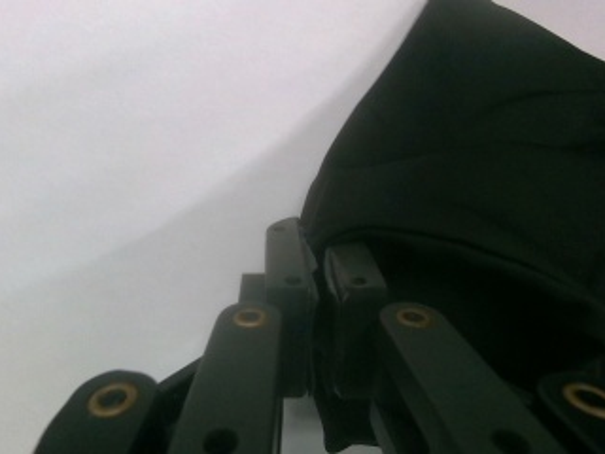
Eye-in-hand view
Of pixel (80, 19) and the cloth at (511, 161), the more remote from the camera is the cloth at (511, 161).
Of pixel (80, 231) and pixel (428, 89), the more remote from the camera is pixel (428, 89).
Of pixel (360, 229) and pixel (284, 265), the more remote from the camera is pixel (360, 229).
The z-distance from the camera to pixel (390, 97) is 6.8 inches.
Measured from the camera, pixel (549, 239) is 6.7 inches away.
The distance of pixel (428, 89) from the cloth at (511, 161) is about 1.8 inches.
